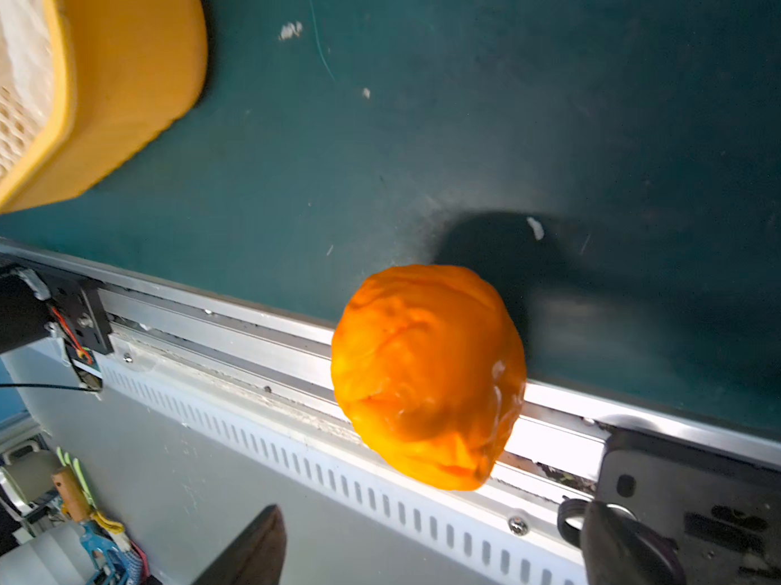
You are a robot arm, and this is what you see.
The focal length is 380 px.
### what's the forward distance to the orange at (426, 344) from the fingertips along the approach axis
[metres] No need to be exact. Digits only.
0.03

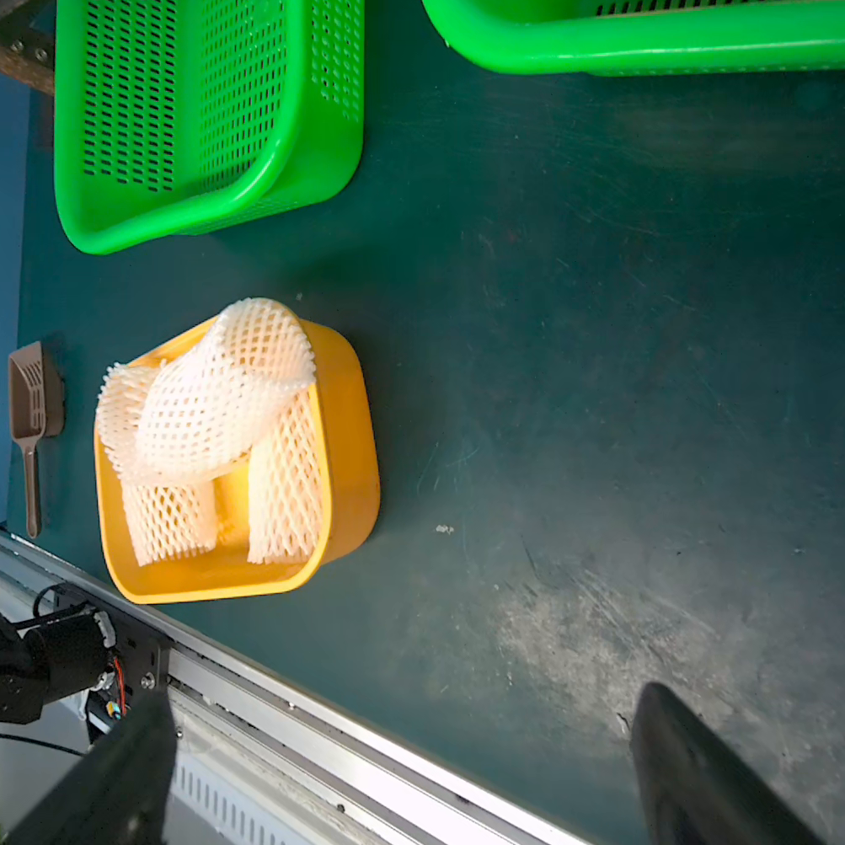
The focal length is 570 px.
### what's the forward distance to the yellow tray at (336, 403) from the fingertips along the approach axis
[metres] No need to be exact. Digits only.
0.24

